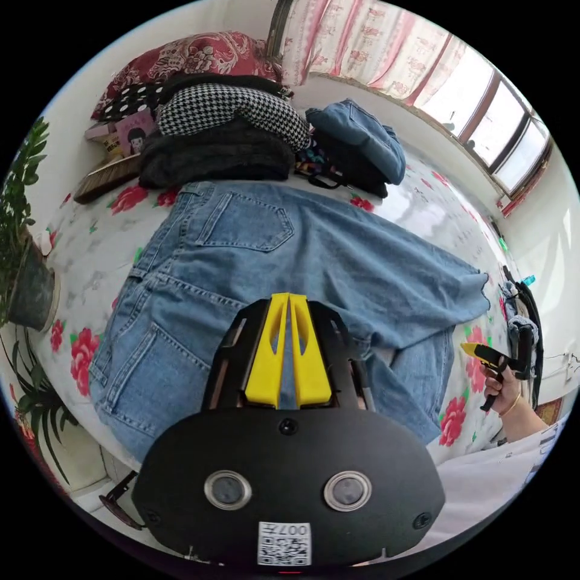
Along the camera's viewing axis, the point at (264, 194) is 14.5 in out.
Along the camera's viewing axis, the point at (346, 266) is 13.1 in out.
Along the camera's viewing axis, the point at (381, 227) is 16.1 in out.
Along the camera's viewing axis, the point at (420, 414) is 9.4 in out.
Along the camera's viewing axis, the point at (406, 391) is 9.9 in out.
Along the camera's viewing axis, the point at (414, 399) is 9.8 in out.
